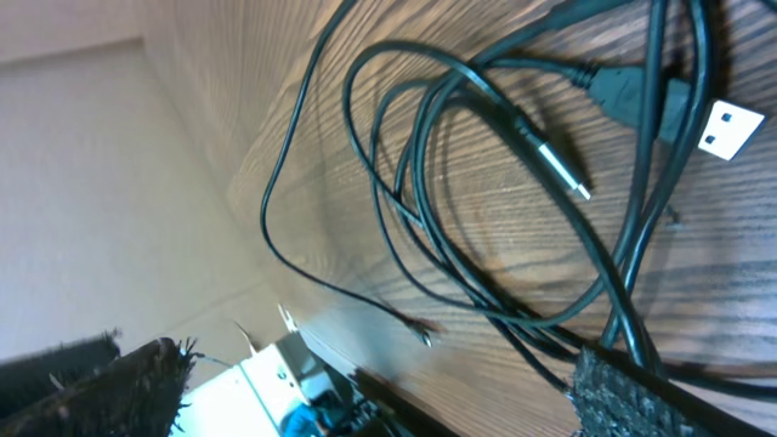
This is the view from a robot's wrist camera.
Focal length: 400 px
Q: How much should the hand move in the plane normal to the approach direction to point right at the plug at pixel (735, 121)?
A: Right: 3.4 inches and up: 2.1 inches.
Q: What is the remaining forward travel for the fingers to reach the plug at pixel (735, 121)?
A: 1.0 inches.
